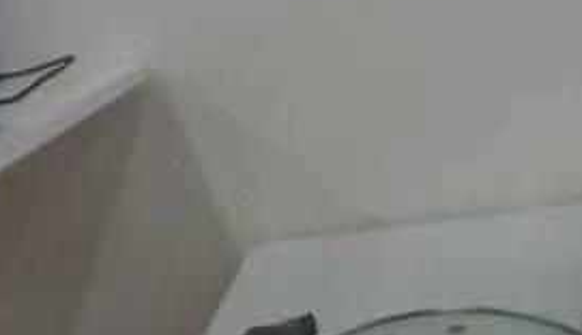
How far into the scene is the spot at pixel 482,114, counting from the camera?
Approximately 0.682 m.

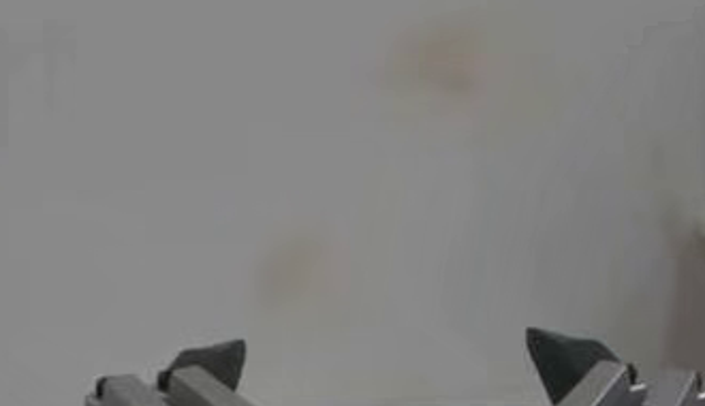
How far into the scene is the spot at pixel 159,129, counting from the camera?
Approximately 0.619 m.

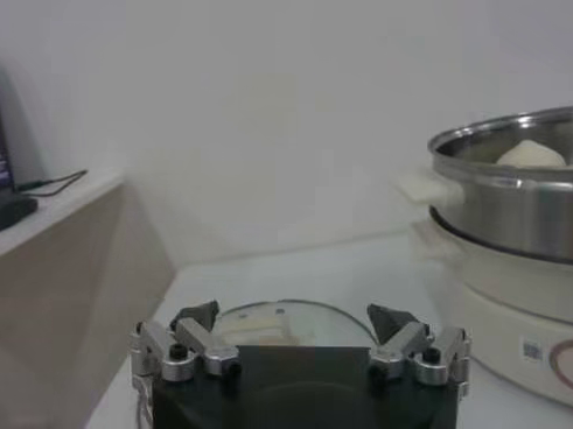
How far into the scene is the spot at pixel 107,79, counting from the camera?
Approximately 0.671 m.

